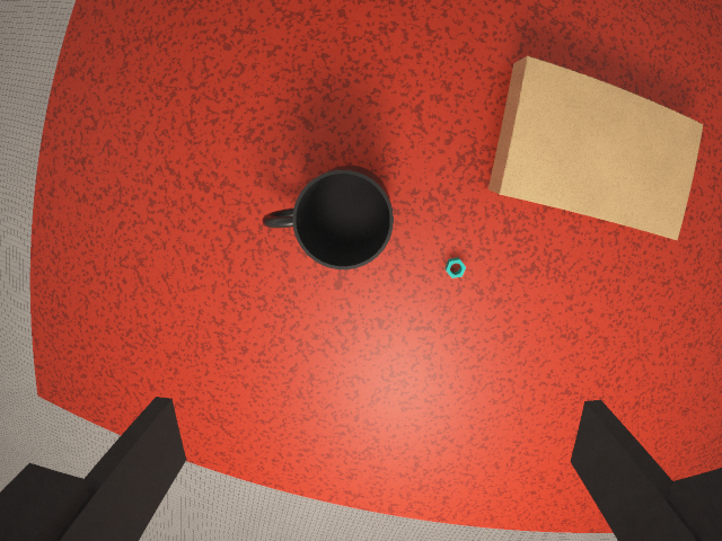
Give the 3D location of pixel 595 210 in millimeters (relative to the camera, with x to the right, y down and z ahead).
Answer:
(238, -62, 395)

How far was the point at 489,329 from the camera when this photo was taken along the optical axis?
485 mm

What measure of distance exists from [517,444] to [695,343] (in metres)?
0.301

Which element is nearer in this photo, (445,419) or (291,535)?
(445,419)

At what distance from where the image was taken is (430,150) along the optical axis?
43.0cm

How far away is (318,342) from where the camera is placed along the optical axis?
0.496 m

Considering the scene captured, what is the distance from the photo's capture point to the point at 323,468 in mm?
551

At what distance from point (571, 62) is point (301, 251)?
36.3 cm

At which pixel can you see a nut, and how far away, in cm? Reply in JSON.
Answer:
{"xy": [455, 273], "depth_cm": 46.2}

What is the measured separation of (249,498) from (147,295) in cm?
152.1

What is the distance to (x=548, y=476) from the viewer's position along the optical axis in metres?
0.550

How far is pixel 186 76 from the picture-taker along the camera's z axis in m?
0.415

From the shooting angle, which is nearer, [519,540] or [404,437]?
[404,437]

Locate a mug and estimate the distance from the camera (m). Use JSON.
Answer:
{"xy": [340, 218], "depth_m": 0.450}

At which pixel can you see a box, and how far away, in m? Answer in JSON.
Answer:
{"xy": [595, 149], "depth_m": 0.377}

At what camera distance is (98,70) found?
1.351 feet

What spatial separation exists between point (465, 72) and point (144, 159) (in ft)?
1.189

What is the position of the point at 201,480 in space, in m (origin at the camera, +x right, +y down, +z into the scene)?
(-0.702, 0.900, 1.639)

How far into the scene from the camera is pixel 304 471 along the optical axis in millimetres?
554
